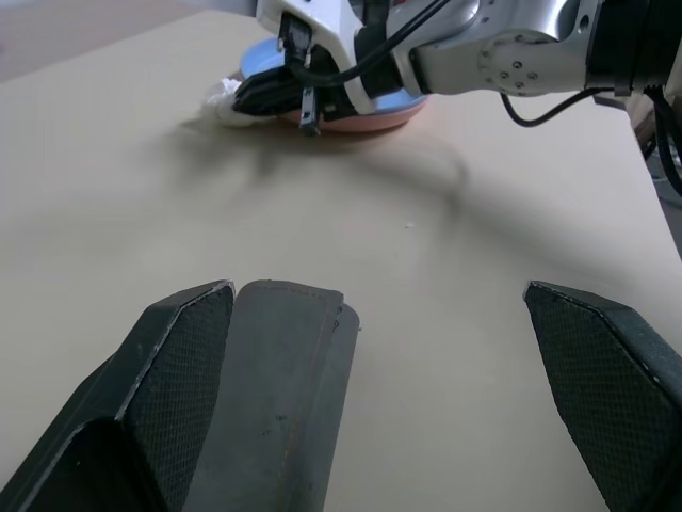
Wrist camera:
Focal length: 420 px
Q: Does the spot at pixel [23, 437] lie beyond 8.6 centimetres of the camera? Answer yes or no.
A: Yes
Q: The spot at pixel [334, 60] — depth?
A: Approx. 28.3 centimetres
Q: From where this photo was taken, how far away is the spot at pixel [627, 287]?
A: Approx. 27.3 centimetres
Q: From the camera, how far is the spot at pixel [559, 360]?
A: Approx. 8.7 centimetres
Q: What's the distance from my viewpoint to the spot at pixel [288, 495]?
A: Approx. 13.7 centimetres
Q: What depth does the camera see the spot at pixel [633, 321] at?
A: Approx. 7.2 centimetres
